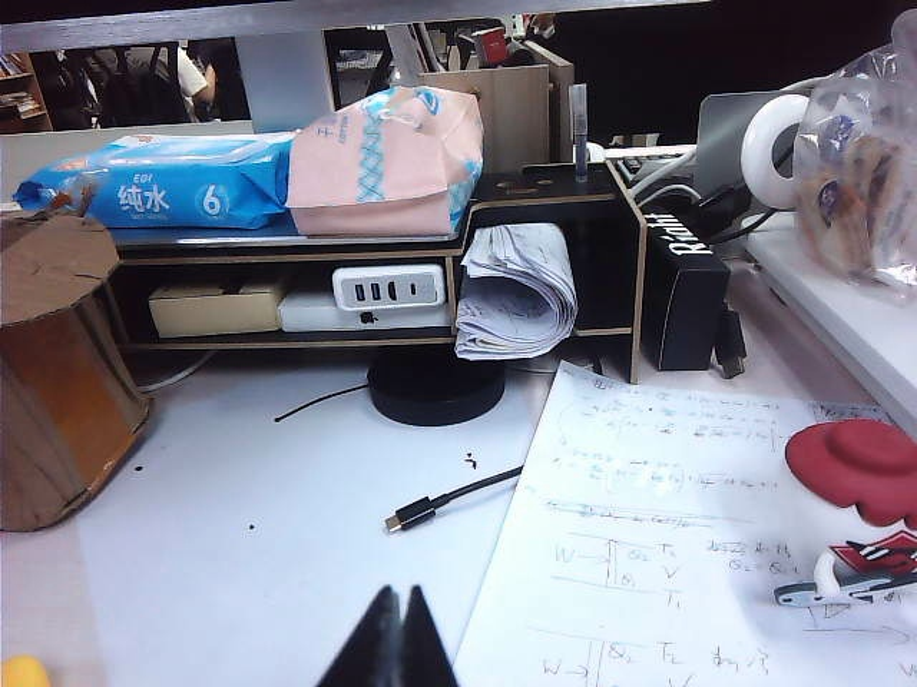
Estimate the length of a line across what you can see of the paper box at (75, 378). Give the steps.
Actual size ≈ 16.9 cm
Endpoints: (75, 215), (75, 511)
Apparent size = 511 - 215 = 296 px
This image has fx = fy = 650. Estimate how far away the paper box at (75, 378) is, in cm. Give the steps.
Depth = focal length * actual size / apparent size = 650 * 16.9 / 296 = 37.1 cm
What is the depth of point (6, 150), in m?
0.65
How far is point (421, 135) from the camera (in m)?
0.44
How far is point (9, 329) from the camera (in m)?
0.33
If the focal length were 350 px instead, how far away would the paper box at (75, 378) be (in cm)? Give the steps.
Depth = focal length * actual size / apparent size = 350 * 16.9 / 296 = 20.0 cm
